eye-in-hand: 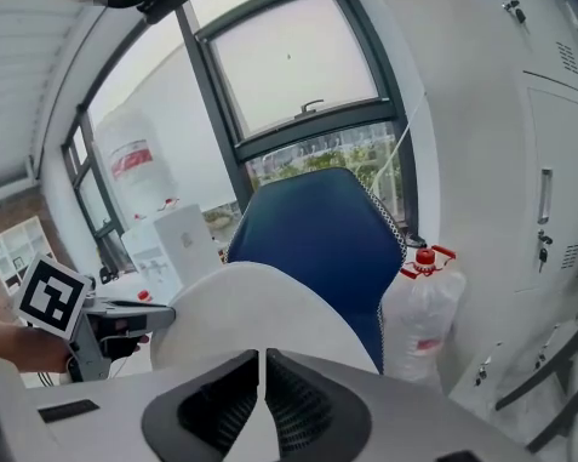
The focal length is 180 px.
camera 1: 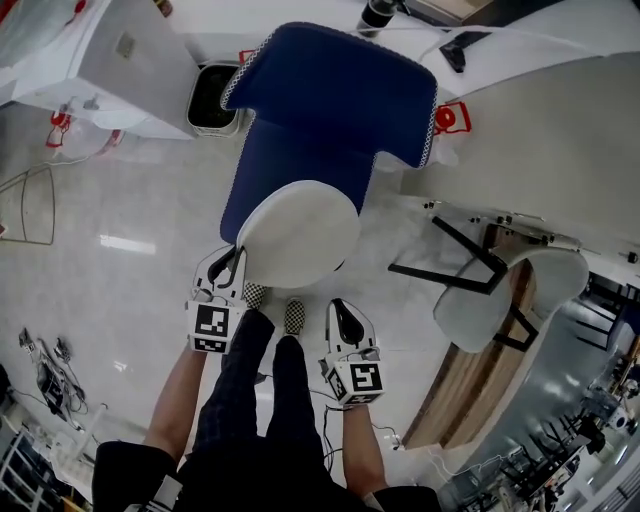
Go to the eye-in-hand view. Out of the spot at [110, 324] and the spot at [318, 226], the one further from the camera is the spot at [318, 226].
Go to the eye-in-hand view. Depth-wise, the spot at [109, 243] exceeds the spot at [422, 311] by 141.4 cm.
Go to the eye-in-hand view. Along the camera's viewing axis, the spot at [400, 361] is 51.3 cm out.
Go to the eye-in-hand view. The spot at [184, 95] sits 104.2 cm from the camera.
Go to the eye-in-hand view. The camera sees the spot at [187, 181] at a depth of 128.5 cm.
